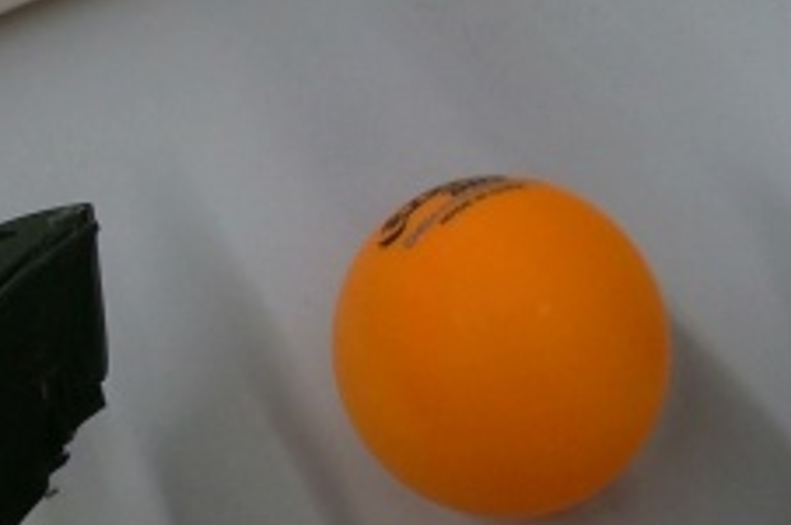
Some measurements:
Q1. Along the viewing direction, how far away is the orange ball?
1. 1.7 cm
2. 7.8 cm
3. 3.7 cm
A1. 2

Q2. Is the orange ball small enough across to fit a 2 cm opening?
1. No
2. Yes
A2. 1

